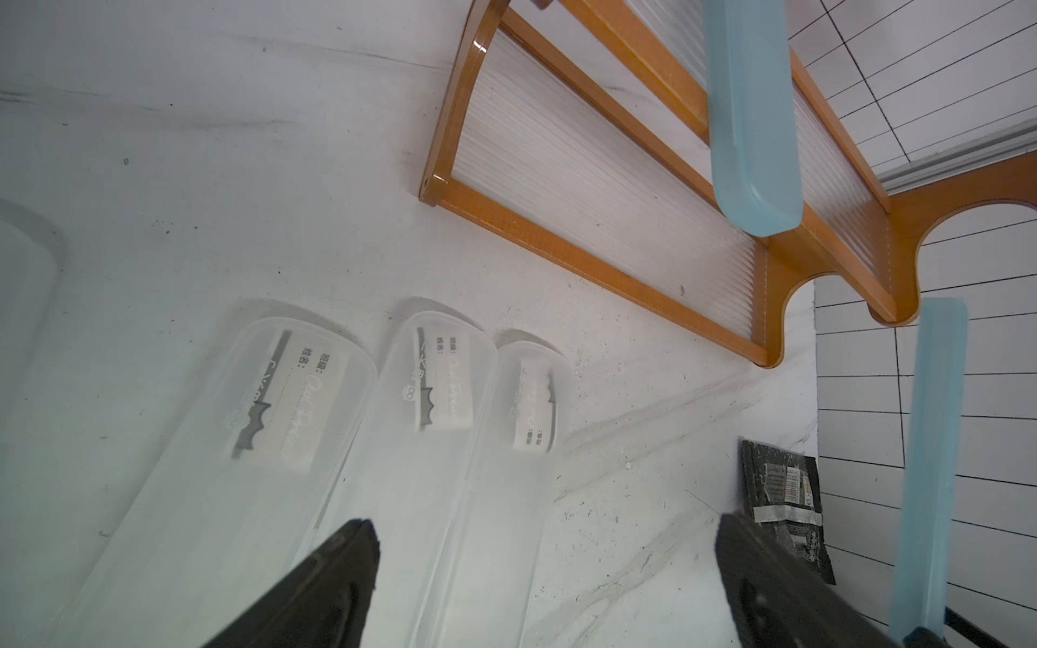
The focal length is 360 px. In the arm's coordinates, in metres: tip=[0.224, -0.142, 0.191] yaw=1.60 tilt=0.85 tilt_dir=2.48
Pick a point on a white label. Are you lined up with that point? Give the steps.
White label: pixel (534, 408)
Spot straight below the gripper: (371, 442)
Gap right in the image ≈ 0.121 m
Gap up in the image ≈ 0.016 m
Image right, in the arm's axes = (cos(yaw), sin(yaw)) = (cos(1.60), sin(1.60)) = (-0.029, 1.000)
Image up, in the arm's axes = (-sin(yaw), cos(yaw)) = (-1.000, -0.029)
Move = gap right × image right + gap up × image up = 0.121 × (-0.029, 1.000) + 0.016 × (-1.000, -0.029) = (-0.020, 0.121) m
Goal = tip + move = (0.224, -0.142) + (-0.020, 0.121) = (0.204, -0.021) m
Length of the move = √((-0.020)² + 0.121²) = 0.123 m
Lined up (within 0.02 m)? 0.123 ≥ 0.02, so no
